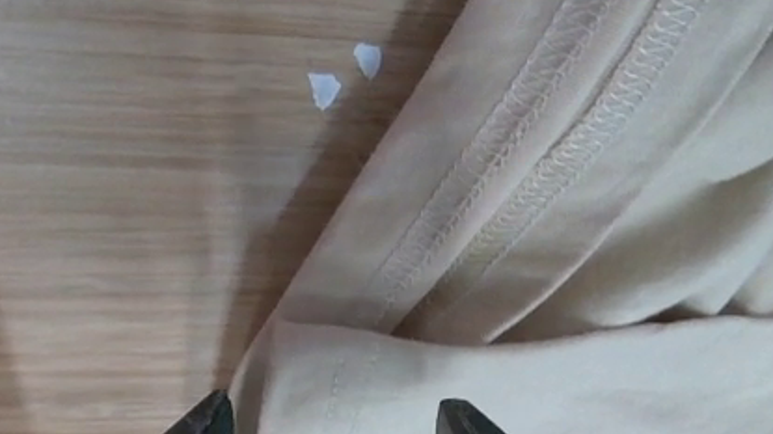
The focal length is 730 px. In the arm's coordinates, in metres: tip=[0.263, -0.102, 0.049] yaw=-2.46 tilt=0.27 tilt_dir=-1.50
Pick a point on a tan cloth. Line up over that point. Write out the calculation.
Tan cloth: at (675, 118)
Where the gripper would land: (325, 344)
Gap right in the picture ≈ 0.071 m
Gap up in the picture ≈ 0.049 m
Picture right, in the arm's axes = (cos(yaw), sin(yaw)) = (cos(-2.46), sin(-2.46)) = (-0.777, -0.630)
Picture up, in the arm's axes = (-sin(yaw), cos(yaw)) = (0.630, -0.777)
Move = gap right · picture right + gap up · picture up = 0.071 · (-0.777, -0.630) + 0.049 · (0.630, -0.777) = (-0.024, -0.083) m
New position = tip + move = (0.263, -0.102) + (-0.024, -0.083) = (0.239, -0.185) m
Distance to move = √((-0.024)² + (-0.083)²) = 0.086 m
Lined up already (within 0.02 m)? 0.086 ≥ 0.02, so no
